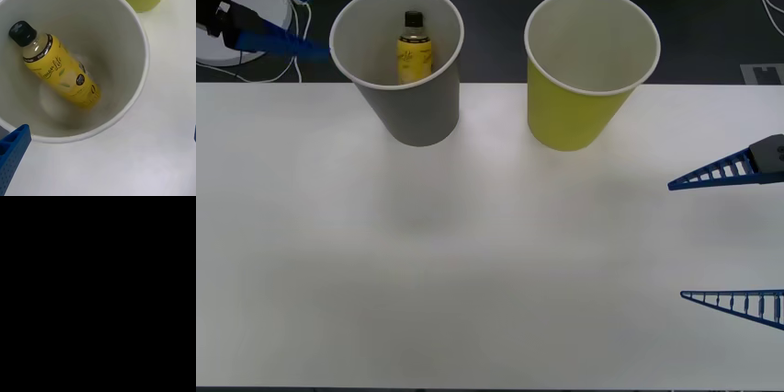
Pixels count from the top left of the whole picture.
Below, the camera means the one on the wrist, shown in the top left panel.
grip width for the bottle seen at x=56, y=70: 6 cm.
